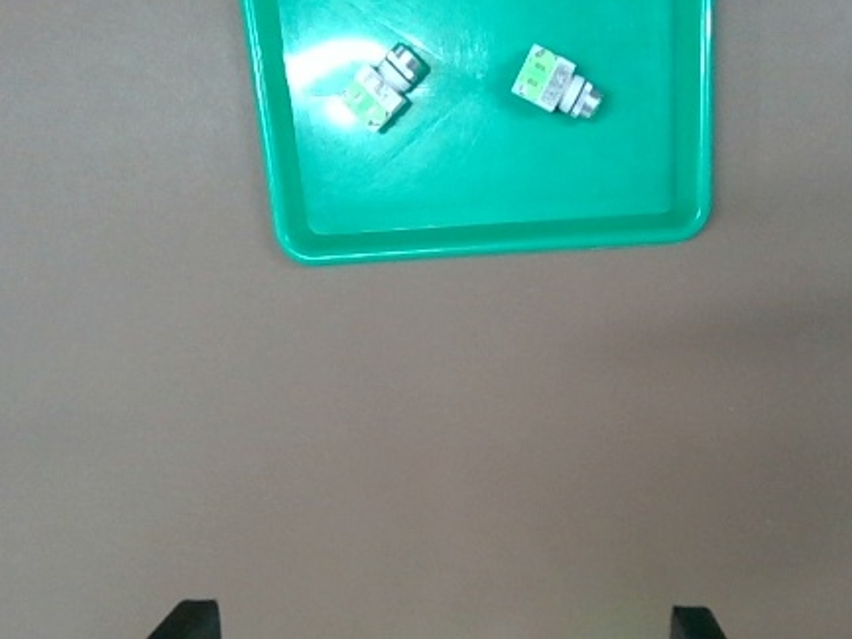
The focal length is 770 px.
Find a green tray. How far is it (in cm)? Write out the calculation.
Pixel: (488, 244)
Edge pixels: (254, 84), (714, 57)
Apparent span = √((714 - 254)² + (84 - 57)²) = 461 px
Actual span ≈ 33.9 cm
Depth = focal length × actual span / apparent span = 770 × 33.9 / 461 = 56.6 cm
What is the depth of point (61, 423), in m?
0.670
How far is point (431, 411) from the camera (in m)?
0.661
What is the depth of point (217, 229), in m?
0.616
